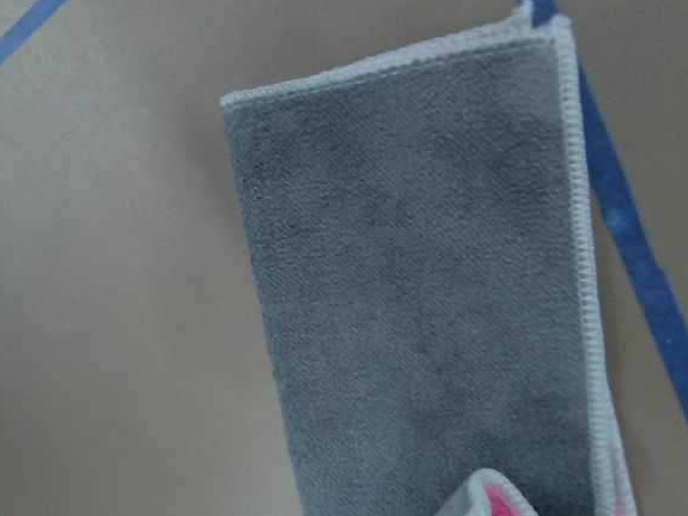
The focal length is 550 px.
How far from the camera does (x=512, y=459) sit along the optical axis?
7.75 inches

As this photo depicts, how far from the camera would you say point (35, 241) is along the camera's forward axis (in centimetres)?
28.9

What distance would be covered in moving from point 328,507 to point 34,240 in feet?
0.665

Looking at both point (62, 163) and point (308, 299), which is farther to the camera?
point (62, 163)

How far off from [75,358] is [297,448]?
0.140 m

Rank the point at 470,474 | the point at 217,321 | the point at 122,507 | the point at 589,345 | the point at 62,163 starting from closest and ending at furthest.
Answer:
the point at 589,345 → the point at 470,474 → the point at 217,321 → the point at 62,163 → the point at 122,507

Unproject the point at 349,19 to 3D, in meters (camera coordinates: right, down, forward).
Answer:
(0.002, -0.086, 0.200)

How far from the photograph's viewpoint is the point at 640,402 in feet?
0.600

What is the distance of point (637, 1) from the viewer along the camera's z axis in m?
0.165

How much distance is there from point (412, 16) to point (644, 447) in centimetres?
16.6

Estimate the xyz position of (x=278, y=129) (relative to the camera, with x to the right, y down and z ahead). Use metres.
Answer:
(-0.025, -0.049, 0.210)

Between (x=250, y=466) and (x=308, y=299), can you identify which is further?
(x=250, y=466)

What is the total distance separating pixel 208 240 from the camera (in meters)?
0.243

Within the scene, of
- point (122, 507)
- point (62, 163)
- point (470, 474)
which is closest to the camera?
point (470, 474)

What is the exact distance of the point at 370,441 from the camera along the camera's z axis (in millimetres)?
216

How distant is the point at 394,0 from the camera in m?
0.193

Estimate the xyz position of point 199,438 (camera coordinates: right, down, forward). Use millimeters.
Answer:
(-70, 87, 265)

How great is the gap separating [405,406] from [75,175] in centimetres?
19.2

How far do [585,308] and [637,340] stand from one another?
20mm

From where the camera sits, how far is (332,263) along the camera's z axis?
21.2 cm

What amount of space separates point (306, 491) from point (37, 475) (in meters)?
0.193

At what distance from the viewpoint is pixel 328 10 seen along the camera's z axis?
0.665 ft

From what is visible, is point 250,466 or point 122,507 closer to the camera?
point 250,466
